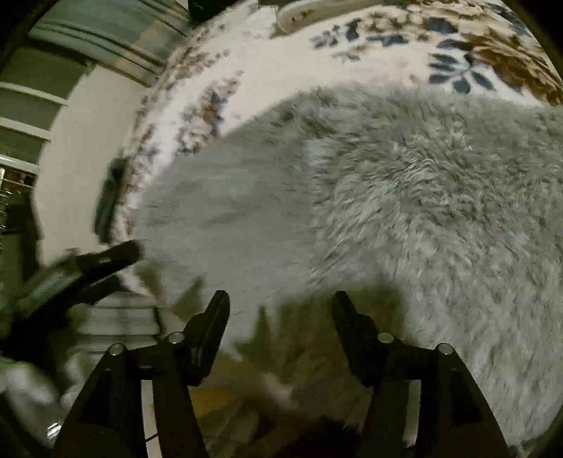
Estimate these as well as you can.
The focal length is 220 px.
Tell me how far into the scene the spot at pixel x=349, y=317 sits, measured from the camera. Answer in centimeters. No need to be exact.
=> Estimated at 9 centimeters.
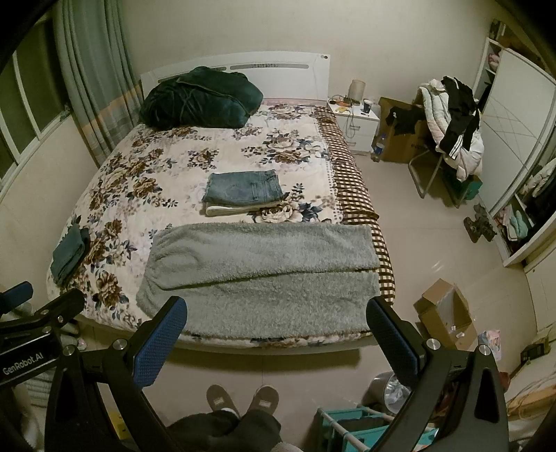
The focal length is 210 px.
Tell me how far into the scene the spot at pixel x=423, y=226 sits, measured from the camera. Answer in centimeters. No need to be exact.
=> Estimated at 150 centimeters.
